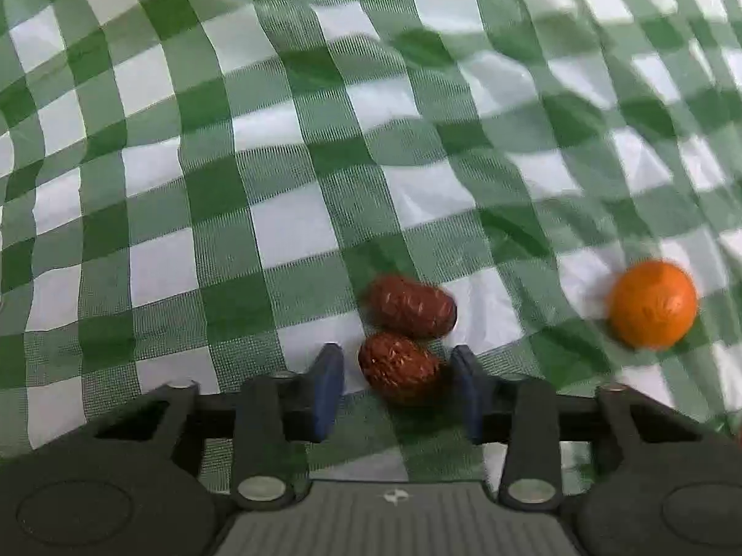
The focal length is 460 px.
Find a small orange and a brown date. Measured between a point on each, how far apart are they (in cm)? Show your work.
Small orange: pixel (654, 299), depth ~ 15.2 cm
Brown date: pixel (407, 307), depth ~ 16.4 cm
Offset across the image ~ 9.2 cm
Depth offset = 16.4 - 15.2 = 1.2 cm
Distance = sqrt(offset across the image**2 + depth offset**2) = sqrt(9.2**2 + 1.2**2) = 9.3 cm
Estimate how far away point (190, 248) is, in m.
0.18
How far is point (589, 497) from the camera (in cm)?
5.5
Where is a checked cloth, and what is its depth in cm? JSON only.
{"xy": [229, 79], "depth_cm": 21.4}
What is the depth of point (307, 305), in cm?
17.4
